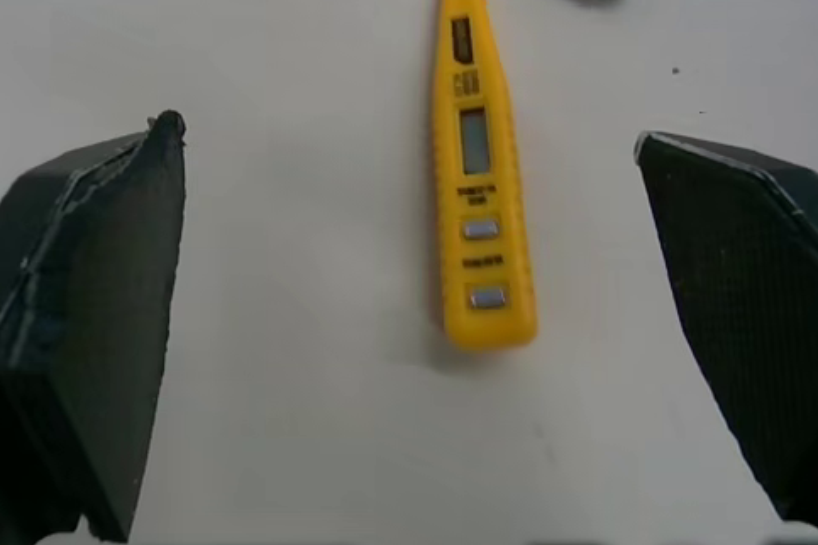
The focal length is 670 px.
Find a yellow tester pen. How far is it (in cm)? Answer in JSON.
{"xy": [488, 303], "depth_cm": 14.2}
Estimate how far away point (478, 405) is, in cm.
13.7
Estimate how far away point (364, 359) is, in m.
0.143
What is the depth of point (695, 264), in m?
0.084
